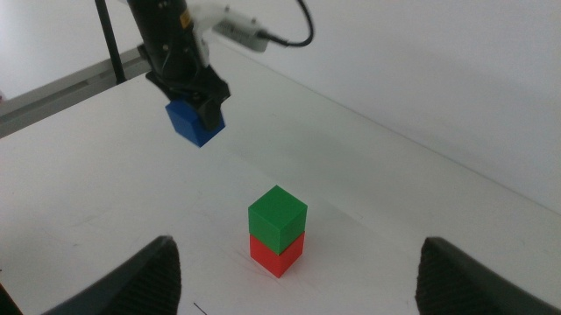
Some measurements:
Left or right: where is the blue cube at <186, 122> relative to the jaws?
Left.
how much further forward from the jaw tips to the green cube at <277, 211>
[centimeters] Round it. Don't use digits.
Thirty-one centimetres.
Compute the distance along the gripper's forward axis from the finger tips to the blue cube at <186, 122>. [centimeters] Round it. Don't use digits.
Thirty-five centimetres.
